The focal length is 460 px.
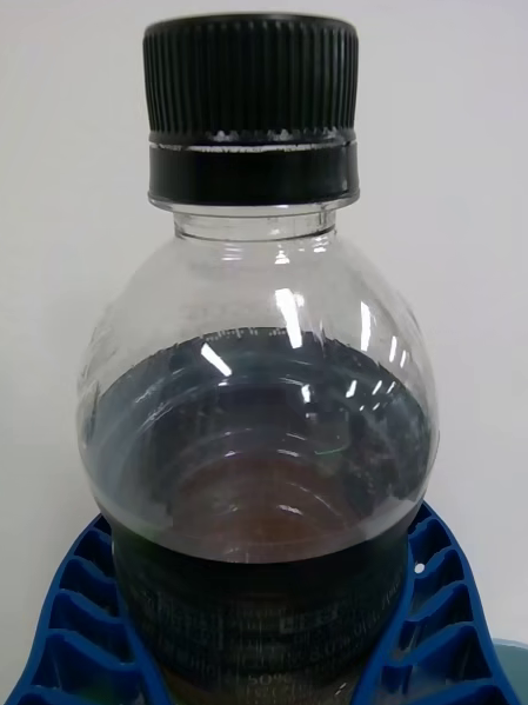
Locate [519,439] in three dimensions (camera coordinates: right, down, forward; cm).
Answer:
(16.0, 5.5, 28.8)

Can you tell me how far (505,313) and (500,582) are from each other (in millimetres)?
172

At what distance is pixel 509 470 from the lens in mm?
290

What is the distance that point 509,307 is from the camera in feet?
0.91

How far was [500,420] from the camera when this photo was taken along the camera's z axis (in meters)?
0.29

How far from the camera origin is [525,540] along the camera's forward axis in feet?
0.97

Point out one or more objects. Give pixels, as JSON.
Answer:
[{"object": "bottle", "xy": [268, 417]}]

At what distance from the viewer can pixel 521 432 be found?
0.29 metres

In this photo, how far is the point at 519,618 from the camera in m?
0.30

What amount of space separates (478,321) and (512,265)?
0.130ft

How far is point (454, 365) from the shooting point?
0.28 m

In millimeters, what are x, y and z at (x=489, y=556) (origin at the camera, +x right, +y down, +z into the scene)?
(144, 129, 292)

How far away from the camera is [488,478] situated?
0.29 m
